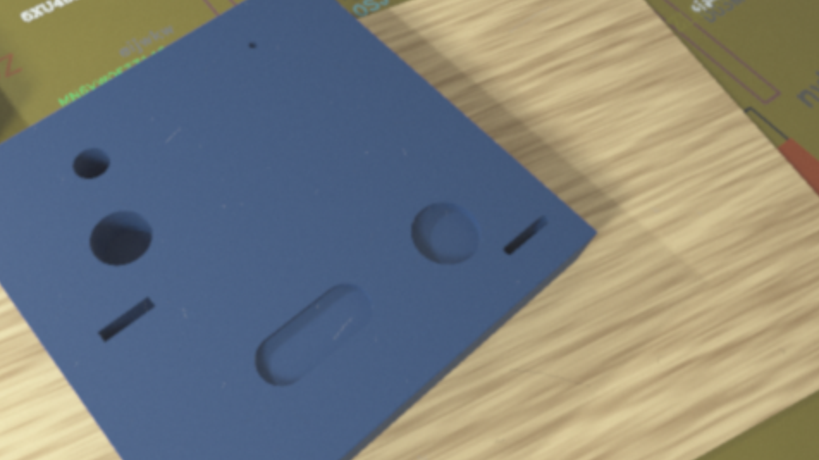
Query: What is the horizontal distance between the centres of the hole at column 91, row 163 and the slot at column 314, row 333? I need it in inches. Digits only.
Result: 5.0
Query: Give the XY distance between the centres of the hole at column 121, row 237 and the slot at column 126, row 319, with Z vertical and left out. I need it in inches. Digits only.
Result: 1.4
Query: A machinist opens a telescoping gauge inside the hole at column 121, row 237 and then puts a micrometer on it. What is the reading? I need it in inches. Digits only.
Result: 1.0
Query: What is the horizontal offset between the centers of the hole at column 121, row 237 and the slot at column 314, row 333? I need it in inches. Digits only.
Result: 3.6
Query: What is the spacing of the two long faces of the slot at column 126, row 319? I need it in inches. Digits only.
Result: 0.2
